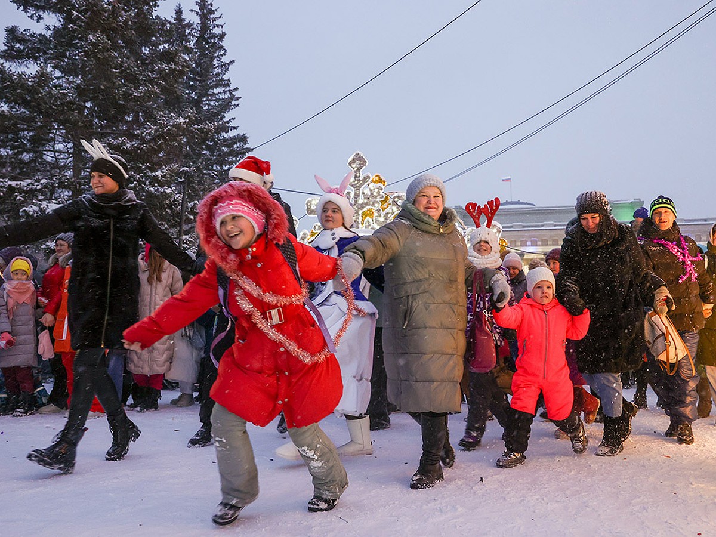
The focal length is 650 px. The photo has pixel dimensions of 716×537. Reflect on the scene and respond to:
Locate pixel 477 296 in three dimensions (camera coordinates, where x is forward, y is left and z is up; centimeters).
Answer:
(476, -88, -20)

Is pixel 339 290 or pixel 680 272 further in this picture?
pixel 680 272

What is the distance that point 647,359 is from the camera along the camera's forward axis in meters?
6.21

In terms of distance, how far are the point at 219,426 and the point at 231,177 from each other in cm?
216

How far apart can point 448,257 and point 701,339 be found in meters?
3.24

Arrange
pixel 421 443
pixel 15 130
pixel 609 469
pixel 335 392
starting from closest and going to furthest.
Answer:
pixel 335 392, pixel 609 469, pixel 421 443, pixel 15 130

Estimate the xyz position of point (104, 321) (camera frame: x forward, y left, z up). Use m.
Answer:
(4.44, 1.75, -0.36)

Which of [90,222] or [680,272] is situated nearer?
[90,222]

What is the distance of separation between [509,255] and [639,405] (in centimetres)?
221

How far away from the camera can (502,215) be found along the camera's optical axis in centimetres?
4450

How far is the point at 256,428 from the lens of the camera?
6.21 m

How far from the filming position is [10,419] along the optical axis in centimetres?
673

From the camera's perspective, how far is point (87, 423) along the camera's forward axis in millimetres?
6344

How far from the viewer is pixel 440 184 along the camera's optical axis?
4.43 metres

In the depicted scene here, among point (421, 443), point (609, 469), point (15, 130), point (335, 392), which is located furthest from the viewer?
point (15, 130)

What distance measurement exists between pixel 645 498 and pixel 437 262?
5.99ft

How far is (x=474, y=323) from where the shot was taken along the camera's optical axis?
4562mm

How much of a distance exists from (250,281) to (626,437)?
3283 millimetres

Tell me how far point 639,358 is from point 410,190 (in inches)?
86.8

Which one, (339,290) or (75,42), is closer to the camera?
(339,290)

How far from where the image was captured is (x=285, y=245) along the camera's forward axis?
346cm

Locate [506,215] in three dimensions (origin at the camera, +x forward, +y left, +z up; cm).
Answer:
(4431, -1018, 363)

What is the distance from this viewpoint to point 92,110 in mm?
18203
